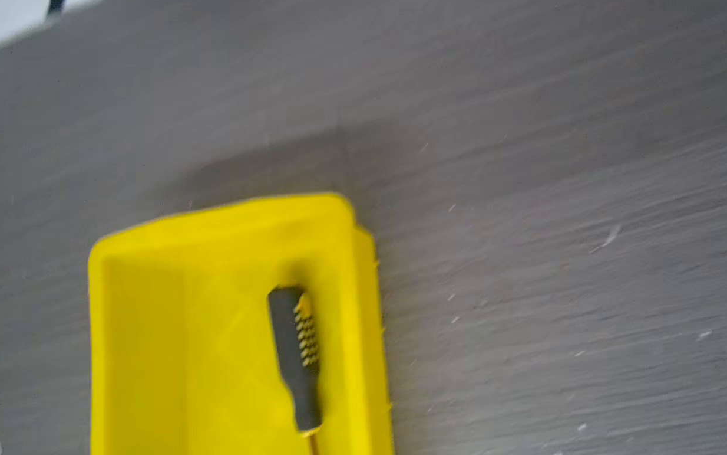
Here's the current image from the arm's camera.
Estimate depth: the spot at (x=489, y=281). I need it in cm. 25 centimetres
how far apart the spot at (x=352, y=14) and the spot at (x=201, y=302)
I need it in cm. 24 centimetres
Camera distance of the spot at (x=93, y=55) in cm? 43 centimetres
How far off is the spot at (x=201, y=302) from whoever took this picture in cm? 32 centimetres
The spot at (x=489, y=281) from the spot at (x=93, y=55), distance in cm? 43 centimetres
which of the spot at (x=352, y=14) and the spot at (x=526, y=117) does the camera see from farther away The spot at (x=352, y=14)
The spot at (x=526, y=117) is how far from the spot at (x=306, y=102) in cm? 17 centimetres
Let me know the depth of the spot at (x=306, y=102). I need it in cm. 33 centimetres
